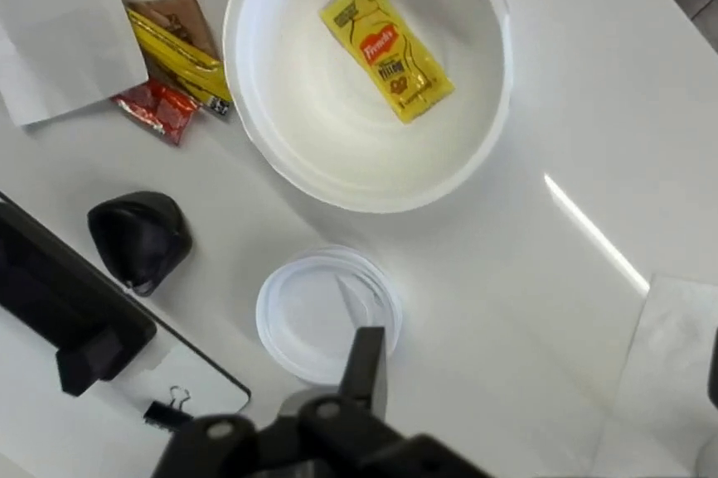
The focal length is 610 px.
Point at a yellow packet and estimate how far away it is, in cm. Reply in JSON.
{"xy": [389, 51], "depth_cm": 36.2}
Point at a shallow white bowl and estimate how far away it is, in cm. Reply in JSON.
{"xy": [335, 135], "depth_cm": 38.0}
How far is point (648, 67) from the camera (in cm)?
36.1
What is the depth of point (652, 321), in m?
0.423
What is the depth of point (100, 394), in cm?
47.9
